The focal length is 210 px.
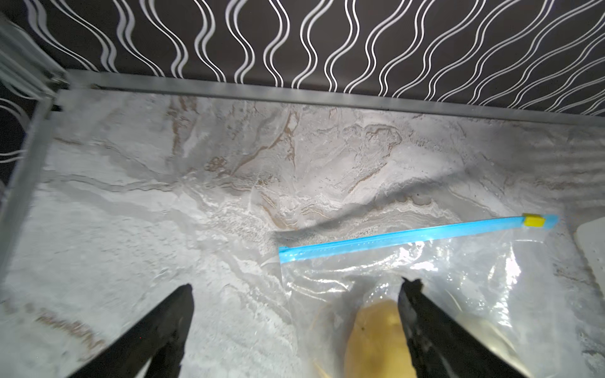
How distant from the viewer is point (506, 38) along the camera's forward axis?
263 mm

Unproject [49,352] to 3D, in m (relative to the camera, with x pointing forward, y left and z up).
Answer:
(0.176, 0.205, -0.137)

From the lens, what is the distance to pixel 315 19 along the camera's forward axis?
9.23 inches

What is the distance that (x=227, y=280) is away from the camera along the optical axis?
211mm

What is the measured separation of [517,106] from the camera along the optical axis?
1.244 ft

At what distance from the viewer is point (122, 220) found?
21.3 centimetres

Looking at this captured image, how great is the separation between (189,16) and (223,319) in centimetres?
29.2

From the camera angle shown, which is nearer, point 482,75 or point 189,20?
point 189,20

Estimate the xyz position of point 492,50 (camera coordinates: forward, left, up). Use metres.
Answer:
(0.277, -0.256, 0.155)

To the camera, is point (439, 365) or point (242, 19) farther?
point (242, 19)

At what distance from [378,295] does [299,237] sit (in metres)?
0.103

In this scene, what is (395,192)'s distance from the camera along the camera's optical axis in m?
0.268

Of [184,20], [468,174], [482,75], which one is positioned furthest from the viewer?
[482,75]

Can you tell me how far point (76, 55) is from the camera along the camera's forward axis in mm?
261

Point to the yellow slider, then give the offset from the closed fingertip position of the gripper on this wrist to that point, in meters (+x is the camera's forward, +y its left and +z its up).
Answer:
(534, 220), offset (0.105, -0.225, 0.012)

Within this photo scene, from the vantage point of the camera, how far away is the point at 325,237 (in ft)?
0.781

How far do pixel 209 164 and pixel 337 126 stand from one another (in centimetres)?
16.7

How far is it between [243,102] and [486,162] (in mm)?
352
